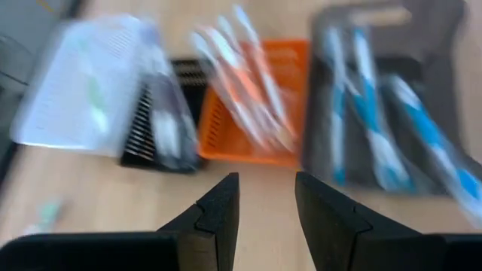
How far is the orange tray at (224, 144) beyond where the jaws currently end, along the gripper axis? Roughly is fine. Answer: 8 inches
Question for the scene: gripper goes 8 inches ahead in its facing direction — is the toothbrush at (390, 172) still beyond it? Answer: No
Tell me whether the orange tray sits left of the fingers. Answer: Yes
